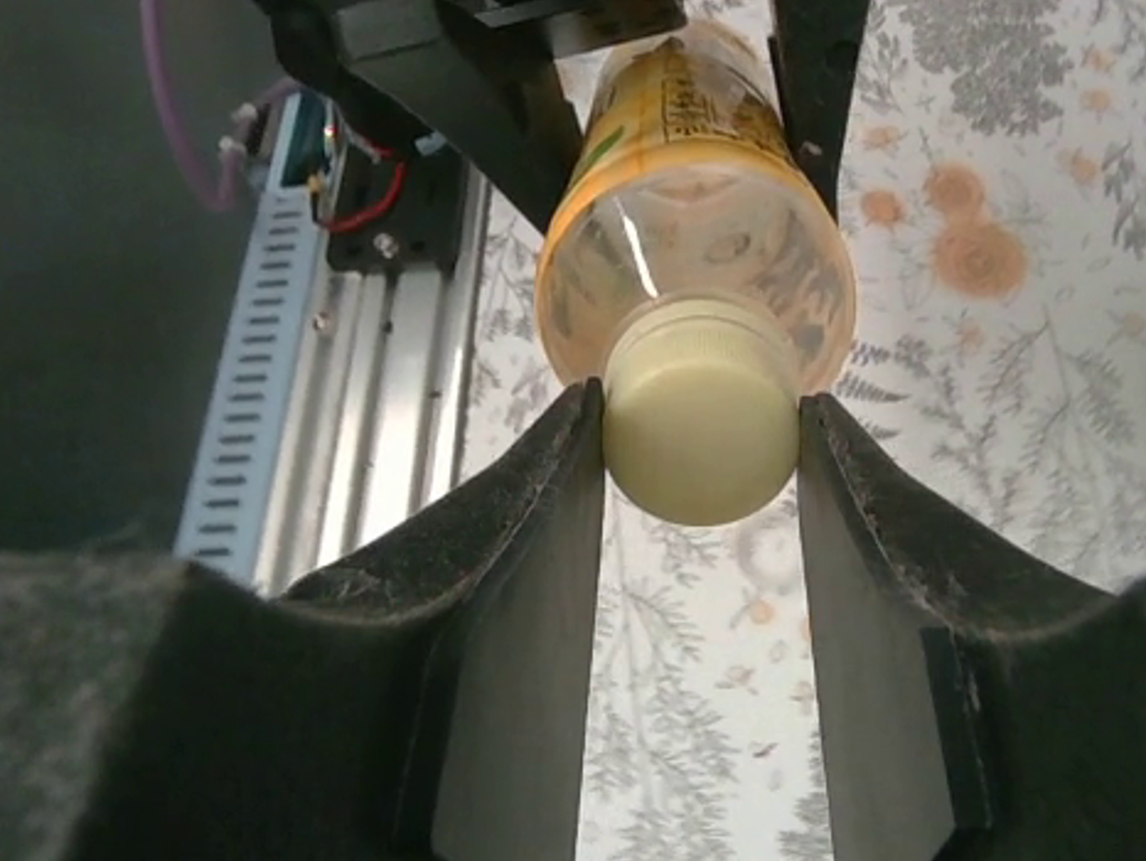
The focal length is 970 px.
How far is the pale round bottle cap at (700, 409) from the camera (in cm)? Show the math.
Actual span ≈ 3.5 cm
Edges: (700, 298), (700, 525)
Span in the image = 525 - 298 = 227 px
Depth = focal length * actual span / span in the image = 970 * 3.5 / 227 = 15.0 cm
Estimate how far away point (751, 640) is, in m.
0.404
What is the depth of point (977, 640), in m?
0.051
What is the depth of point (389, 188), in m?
0.524
